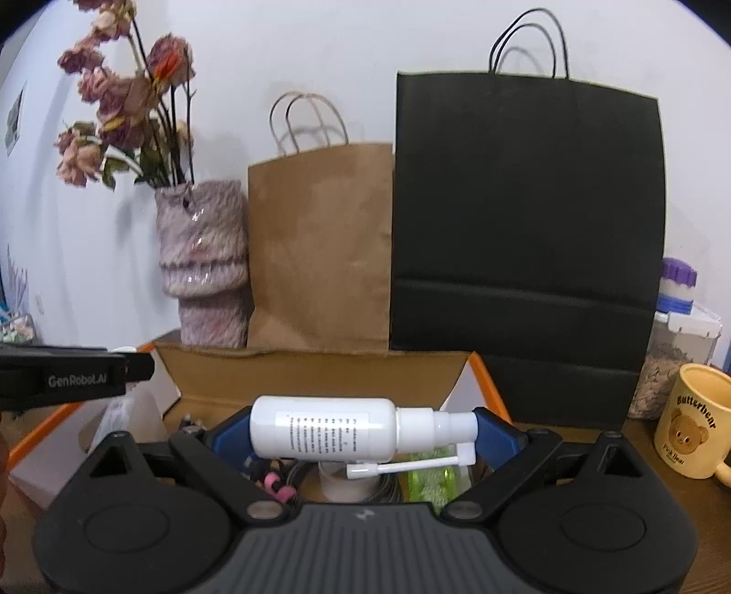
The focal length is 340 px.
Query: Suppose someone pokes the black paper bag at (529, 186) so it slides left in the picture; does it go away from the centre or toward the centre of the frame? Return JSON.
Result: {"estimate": "toward the centre"}
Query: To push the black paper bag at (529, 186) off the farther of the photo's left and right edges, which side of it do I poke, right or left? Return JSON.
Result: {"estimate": "right"}
